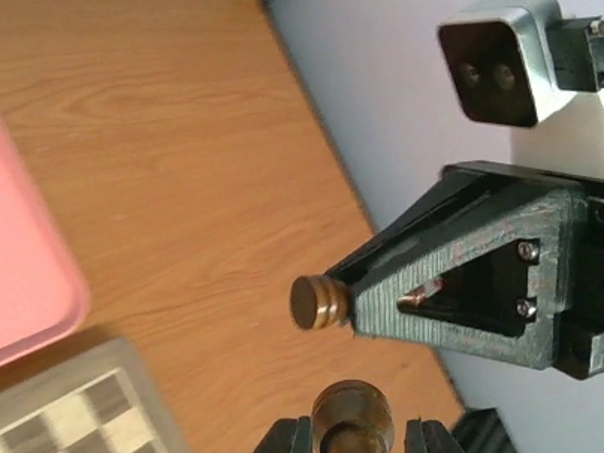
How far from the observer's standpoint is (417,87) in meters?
0.820

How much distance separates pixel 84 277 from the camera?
0.508 metres

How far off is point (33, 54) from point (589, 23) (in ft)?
1.688

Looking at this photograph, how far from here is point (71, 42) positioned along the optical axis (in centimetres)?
59.5

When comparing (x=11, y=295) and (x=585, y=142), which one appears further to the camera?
(x=11, y=295)

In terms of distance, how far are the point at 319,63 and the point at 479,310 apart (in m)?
0.745

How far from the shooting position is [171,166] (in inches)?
24.38

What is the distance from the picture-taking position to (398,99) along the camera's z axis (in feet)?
2.760

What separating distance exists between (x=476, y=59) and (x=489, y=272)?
0.267 ft

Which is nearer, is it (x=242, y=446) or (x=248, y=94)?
(x=242, y=446)

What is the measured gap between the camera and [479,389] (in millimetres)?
864

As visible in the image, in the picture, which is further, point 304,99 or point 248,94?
point 304,99

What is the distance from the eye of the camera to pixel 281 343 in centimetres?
62.7

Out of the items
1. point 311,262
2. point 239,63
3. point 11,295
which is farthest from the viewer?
point 239,63

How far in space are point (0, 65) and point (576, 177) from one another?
501 mm

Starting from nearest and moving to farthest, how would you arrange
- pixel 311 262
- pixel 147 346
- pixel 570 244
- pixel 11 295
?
1. pixel 570 244
2. pixel 11 295
3. pixel 147 346
4. pixel 311 262

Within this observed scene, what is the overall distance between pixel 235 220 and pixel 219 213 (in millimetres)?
21

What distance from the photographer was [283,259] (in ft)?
2.225

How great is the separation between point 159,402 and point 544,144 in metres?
0.376

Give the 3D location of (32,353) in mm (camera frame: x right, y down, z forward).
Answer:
(-202, 96, 455)

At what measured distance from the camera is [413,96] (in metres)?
0.827

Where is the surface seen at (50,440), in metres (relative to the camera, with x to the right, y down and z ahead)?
(-0.174, 0.149, 0.416)

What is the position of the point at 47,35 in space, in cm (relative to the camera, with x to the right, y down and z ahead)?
(-24.0, -18.1, 58.0)
